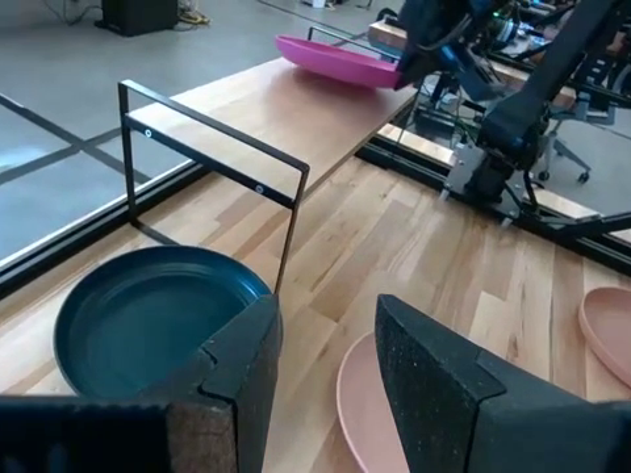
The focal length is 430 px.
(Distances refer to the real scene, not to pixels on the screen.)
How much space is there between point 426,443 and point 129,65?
3.368 meters

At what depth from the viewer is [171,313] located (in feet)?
1.348

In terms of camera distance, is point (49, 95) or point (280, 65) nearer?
point (280, 65)

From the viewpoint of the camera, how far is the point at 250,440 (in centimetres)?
6.7

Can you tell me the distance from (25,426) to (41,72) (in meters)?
3.194

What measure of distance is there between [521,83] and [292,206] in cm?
141.6

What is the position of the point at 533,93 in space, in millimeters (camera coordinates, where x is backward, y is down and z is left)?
(-622, -204, -310)

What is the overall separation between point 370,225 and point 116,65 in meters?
2.919

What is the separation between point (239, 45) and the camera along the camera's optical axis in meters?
3.704

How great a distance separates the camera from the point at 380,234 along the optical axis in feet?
2.008

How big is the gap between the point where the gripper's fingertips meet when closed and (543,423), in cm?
6.6

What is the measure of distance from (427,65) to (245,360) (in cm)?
50.9

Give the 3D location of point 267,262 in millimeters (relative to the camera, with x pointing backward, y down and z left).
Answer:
(-514, 31, 59)

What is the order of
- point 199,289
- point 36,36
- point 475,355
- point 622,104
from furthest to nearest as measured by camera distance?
1. point 36,36
2. point 622,104
3. point 199,289
4. point 475,355

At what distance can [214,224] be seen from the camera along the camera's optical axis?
0.545 meters

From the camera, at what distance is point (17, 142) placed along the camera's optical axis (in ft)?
6.454

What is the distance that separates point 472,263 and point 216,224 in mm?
359

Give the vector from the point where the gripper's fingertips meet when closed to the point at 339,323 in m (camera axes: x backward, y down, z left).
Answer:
(-0.357, 0.076, -0.021)

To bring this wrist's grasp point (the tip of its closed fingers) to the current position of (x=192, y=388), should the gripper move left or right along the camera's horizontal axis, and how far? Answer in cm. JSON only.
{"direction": "left", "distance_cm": 2.2}

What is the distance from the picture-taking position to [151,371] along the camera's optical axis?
0.361 m

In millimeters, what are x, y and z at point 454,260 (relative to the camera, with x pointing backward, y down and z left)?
(-605, 34, -193)

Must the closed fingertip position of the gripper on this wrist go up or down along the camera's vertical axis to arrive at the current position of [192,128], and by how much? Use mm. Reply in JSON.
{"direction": "up", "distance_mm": 128}

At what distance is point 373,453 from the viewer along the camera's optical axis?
1.192 feet

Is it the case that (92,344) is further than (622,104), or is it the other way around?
(622,104)

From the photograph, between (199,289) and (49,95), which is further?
(49,95)

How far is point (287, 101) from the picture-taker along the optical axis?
52.0cm

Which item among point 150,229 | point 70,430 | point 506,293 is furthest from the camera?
point 506,293
